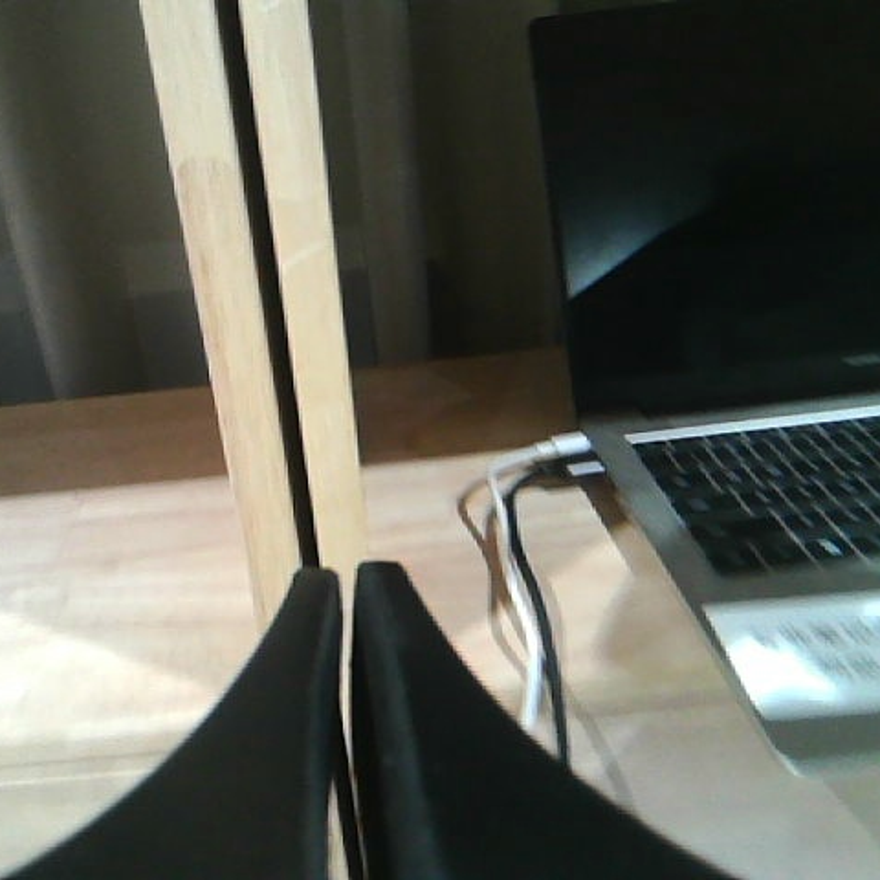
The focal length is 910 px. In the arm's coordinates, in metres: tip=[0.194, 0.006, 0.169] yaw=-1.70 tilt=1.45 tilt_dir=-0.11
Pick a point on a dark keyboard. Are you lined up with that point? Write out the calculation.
Dark keyboard: at (855, 486)
Where the gripper would land if it went straight down: below the picture
Error right in the picture ≈ 0.208 m
Error up in the picture ≈ 0.242 m
Picture right, in the arm's axes = (cos(yaw), sin(yaw)) = (cos(-1.70), sin(-1.70)) = (-0.129, -0.992)
Picture up, in the arm's axes = (-sin(yaw), cos(yaw)) = (0.992, -0.129)
Move = error right · picture right + error up · picture up = 0.208 · (-0.129, -0.992) + 0.242 · (0.992, -0.129) = (0.213, -0.238) m
New position = tip + move = (0.194, 0.006) + (0.213, -0.238) = (0.407, -0.232) m
Length of the move = √(0.213² + (-0.238)²) = 0.319 m
Lined up (within 0.02 m)? 0.319 ≥ 0.02, so no
